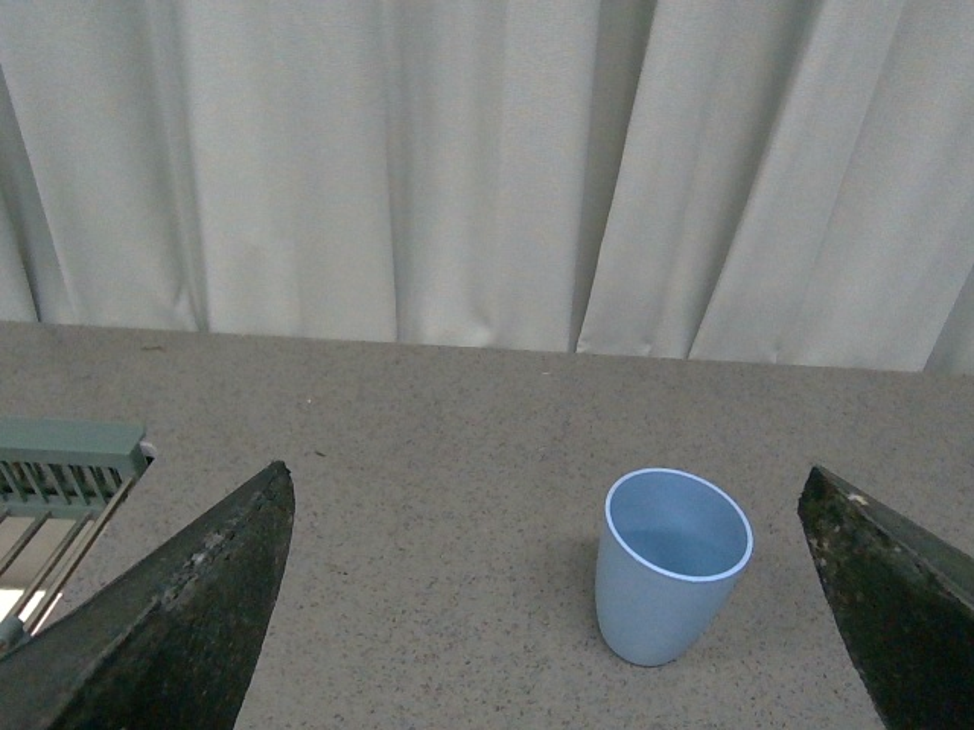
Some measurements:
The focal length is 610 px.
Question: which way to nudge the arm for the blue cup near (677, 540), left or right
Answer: right

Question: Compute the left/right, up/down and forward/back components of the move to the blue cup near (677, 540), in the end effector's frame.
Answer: 4.4 inches right, 8.3 inches down, 7.8 inches forward

